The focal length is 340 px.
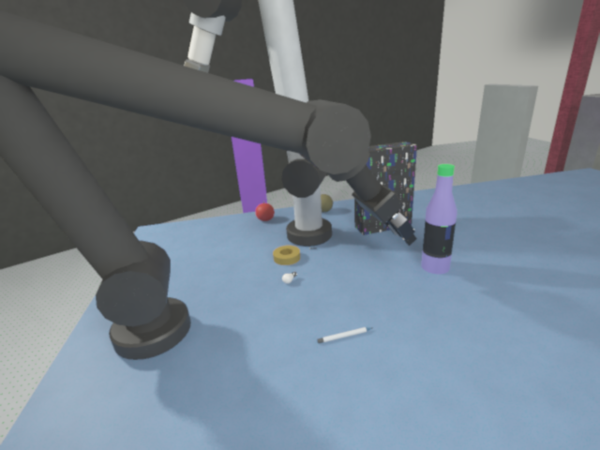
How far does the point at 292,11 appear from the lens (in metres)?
0.72

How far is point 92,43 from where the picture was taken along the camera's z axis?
42.1 centimetres

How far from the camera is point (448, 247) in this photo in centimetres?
71.5

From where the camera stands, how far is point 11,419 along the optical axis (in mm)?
1505

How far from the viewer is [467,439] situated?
41.7cm

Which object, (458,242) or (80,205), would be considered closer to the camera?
(80,205)

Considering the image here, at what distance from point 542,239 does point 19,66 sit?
3.451ft

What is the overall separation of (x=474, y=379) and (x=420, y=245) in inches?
16.12

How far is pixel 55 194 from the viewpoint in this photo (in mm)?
465

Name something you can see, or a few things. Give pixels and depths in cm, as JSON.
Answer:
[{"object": "pen", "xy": [343, 335], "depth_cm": 58.4}, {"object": "bottle", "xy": [440, 224], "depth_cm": 69.3}]

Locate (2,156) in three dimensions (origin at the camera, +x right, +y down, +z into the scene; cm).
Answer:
(-38.4, -8.9, 44.1)

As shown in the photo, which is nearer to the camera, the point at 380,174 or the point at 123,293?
the point at 123,293

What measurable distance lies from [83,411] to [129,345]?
4.06 inches

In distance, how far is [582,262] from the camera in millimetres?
740

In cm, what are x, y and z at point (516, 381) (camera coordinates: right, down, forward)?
(30.7, 22.2, 48.6)

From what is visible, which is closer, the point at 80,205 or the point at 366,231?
the point at 80,205

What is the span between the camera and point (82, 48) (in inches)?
16.29

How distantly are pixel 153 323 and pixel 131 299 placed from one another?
72 mm
